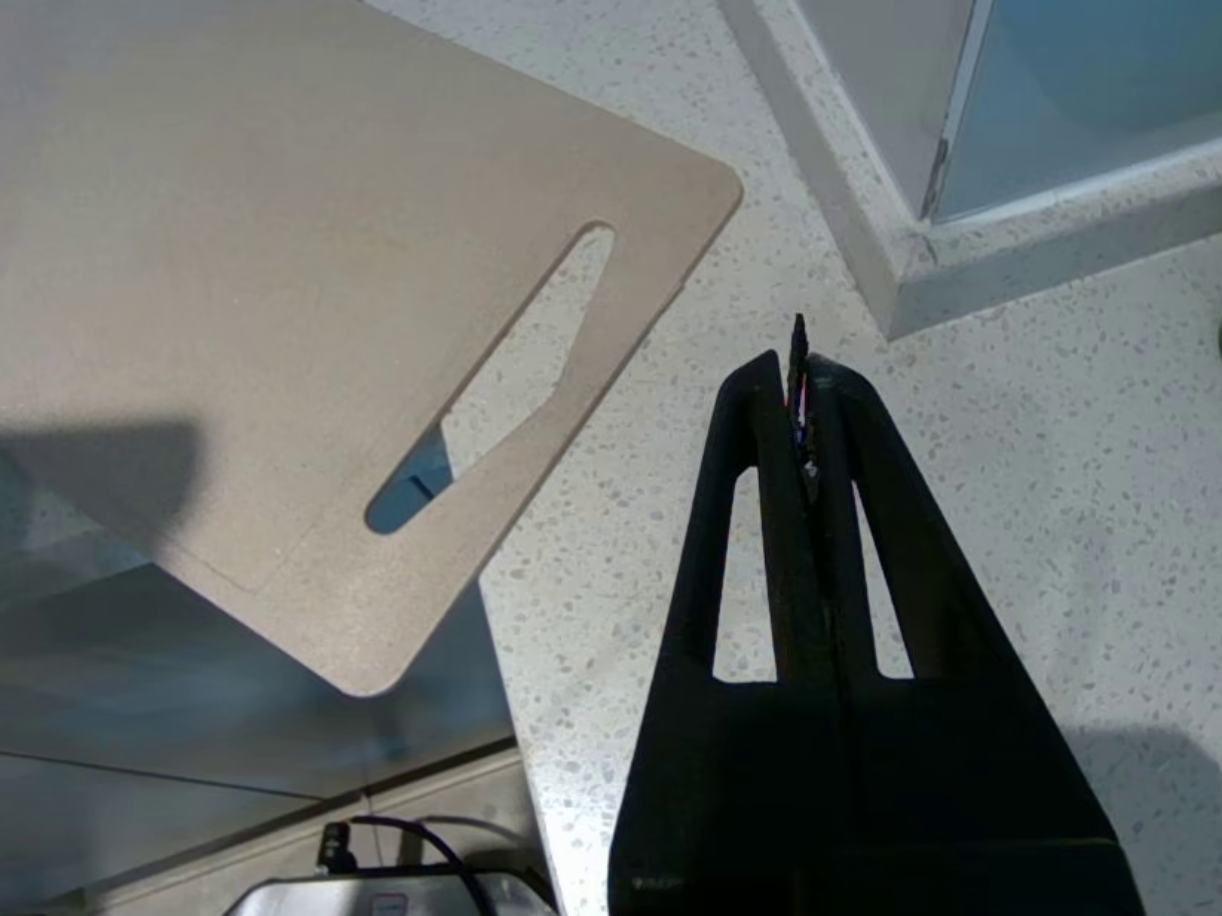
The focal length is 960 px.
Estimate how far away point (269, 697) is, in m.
0.633
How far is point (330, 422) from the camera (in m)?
0.352
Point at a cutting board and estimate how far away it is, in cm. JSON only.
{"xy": [186, 224], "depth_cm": 39.0}
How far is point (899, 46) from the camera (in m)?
0.284
